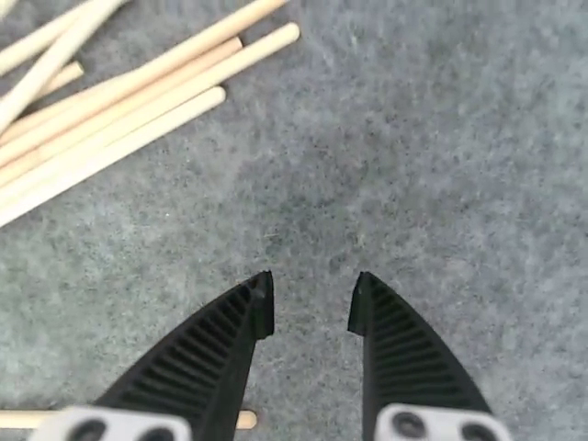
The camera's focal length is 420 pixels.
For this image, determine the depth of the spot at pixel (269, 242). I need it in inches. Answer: 5.6 in
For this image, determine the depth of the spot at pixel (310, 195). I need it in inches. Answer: 5.5 in
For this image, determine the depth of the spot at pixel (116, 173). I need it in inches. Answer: 5.5 in
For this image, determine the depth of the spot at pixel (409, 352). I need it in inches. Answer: 3.8 in
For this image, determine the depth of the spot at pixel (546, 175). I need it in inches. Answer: 5.5 in
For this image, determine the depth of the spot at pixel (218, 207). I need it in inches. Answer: 5.6 in
